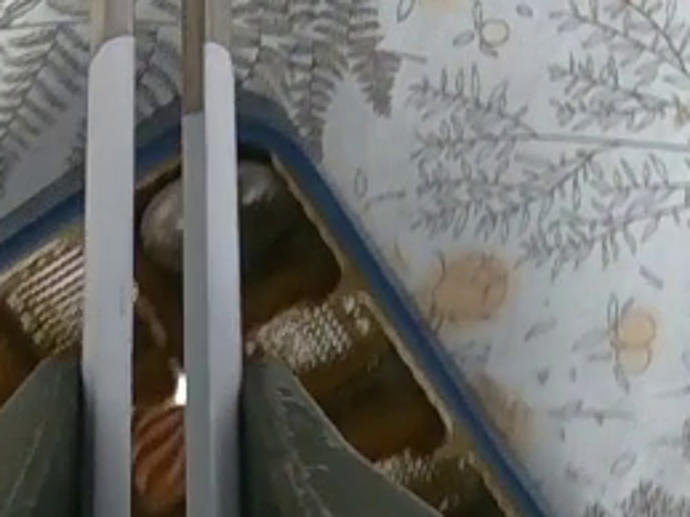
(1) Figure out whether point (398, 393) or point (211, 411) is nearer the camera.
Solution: point (211, 411)
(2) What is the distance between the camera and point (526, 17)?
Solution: approximately 11.4 inches
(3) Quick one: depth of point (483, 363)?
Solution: approximately 12.2 inches
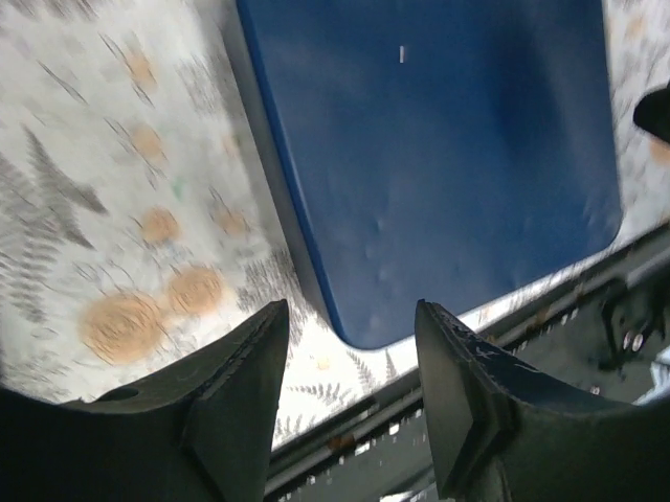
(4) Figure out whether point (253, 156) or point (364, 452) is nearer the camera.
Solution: point (253, 156)
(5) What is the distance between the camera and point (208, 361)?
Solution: approximately 3.6 inches
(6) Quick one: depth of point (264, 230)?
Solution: approximately 10.1 inches
